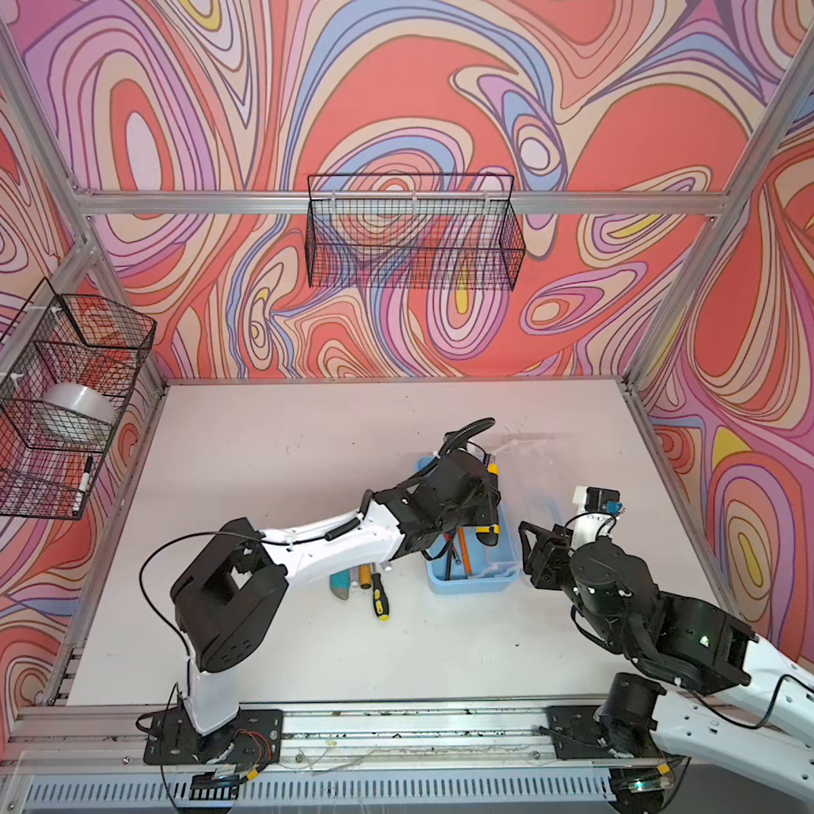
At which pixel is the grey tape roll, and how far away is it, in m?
(79, 416), 0.712 m
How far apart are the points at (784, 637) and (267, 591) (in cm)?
87.8
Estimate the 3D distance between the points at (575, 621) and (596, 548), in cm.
13.4
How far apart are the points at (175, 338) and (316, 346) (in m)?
0.331
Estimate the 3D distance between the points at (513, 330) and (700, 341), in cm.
38.6
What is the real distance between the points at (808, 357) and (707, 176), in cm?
38.8
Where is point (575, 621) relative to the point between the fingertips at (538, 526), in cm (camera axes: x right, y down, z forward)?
1.0, 9.6, -11.0
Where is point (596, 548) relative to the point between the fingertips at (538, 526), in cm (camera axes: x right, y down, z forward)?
0.1, -1.3, -18.8
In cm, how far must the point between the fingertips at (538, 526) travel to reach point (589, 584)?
21.9
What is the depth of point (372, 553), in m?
0.592
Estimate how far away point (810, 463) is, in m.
0.763
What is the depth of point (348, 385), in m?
1.274
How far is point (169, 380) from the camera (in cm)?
127.0
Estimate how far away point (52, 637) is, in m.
0.859
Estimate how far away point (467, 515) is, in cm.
73.1
